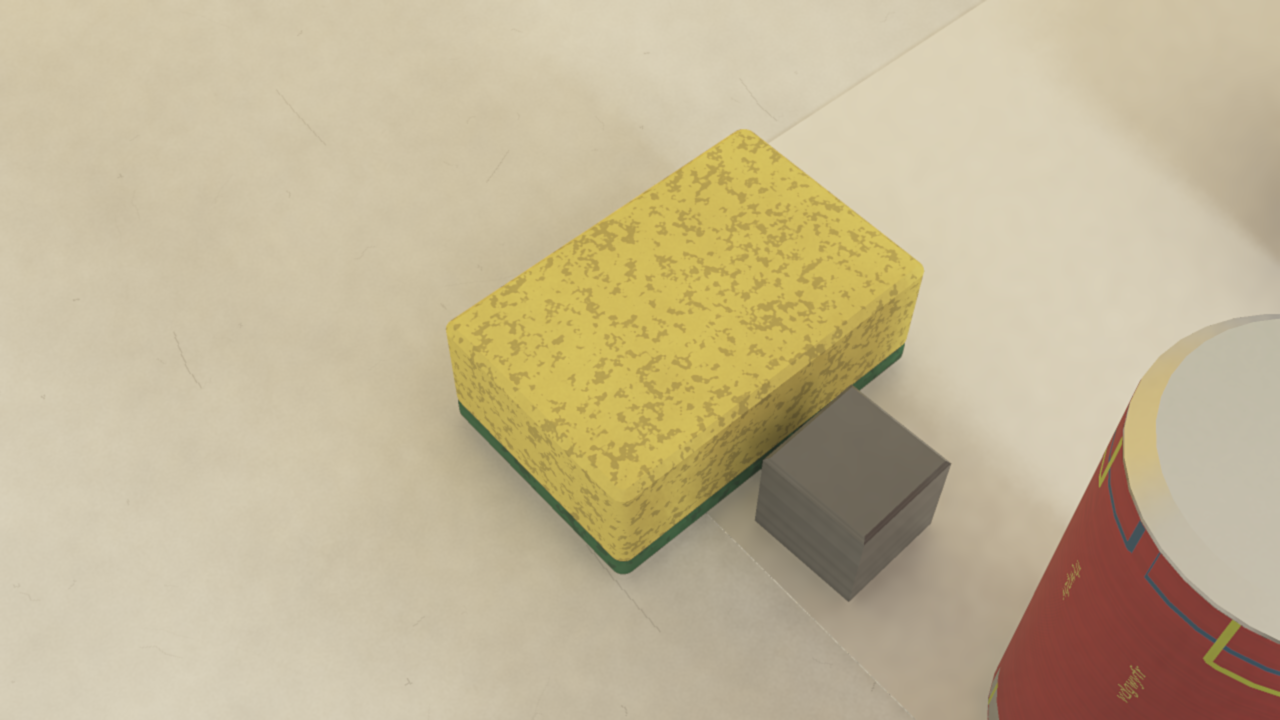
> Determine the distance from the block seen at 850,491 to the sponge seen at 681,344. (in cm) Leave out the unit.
5.3
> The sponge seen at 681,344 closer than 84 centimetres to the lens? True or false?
true
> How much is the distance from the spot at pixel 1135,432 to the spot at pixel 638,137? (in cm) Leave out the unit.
23.2
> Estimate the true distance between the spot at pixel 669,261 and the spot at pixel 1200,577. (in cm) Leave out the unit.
17.1
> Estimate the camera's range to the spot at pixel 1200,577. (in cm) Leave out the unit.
22.8
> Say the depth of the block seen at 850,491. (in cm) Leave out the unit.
33.8
